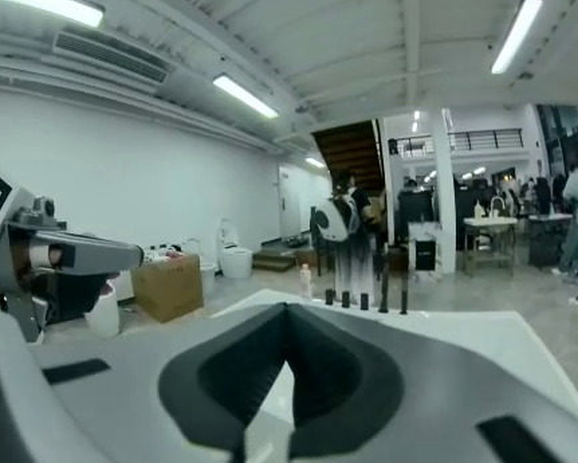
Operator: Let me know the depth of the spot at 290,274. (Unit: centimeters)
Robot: 363.7 cm.
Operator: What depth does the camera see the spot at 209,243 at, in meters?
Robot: 3.445 m.
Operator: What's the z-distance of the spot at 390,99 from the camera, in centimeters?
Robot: 283.4 cm.
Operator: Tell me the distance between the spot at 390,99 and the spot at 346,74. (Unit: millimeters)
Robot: 1171 mm.
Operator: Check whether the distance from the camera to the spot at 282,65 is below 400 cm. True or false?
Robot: True.
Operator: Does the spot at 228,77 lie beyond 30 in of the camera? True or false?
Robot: True.
